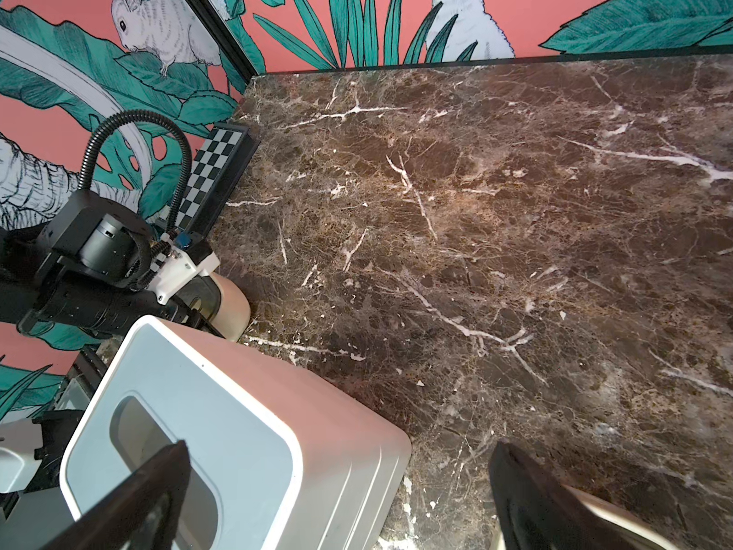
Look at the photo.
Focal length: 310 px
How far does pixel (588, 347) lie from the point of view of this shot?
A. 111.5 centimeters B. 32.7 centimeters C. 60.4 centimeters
B. 32.7 centimeters
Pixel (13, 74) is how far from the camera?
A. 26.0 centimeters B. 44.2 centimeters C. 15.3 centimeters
B. 44.2 centimeters
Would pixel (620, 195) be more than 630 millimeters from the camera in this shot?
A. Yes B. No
B. No
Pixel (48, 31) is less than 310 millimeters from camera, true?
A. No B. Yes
A. No
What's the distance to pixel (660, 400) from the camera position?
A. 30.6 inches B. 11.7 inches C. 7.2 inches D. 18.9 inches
B. 11.7 inches
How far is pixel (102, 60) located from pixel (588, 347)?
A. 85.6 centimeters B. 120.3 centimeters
A. 85.6 centimeters
